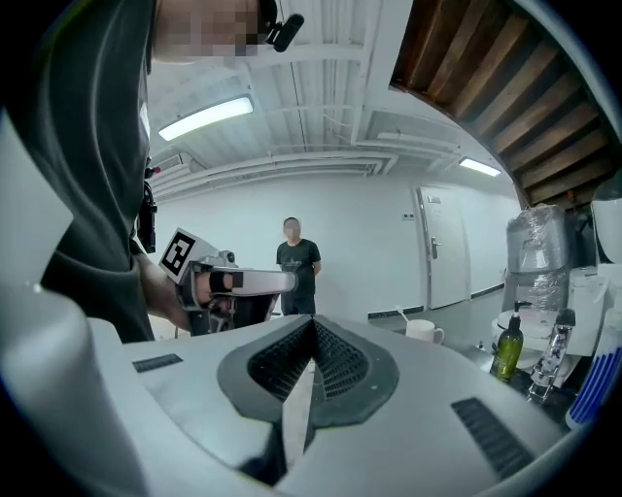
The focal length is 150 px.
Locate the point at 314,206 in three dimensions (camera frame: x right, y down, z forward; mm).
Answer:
(33, -569, 2170)

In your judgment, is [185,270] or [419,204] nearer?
[185,270]

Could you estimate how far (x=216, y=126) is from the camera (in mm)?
1396

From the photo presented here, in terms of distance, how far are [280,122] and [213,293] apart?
7.105 ft

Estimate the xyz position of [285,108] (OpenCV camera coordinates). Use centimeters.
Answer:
(-27.9, -140.4, 118.0)

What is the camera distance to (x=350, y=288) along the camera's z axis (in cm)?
197.5

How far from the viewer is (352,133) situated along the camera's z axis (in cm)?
144.5

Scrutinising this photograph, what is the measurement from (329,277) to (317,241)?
0.54 metres

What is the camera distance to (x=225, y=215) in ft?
7.40

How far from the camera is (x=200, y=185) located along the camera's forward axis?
2.33 metres

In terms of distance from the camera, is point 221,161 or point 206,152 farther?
point 221,161

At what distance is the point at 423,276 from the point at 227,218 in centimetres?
325.2

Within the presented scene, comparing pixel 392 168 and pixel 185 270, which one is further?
pixel 392 168

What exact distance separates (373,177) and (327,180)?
776 millimetres

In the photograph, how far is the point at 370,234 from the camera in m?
2.06

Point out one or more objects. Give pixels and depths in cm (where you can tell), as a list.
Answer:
- cup (426, 330): 30.3 cm
- toothbrush (401, 314)

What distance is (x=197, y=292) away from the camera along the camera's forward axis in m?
0.14

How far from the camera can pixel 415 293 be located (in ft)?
6.16
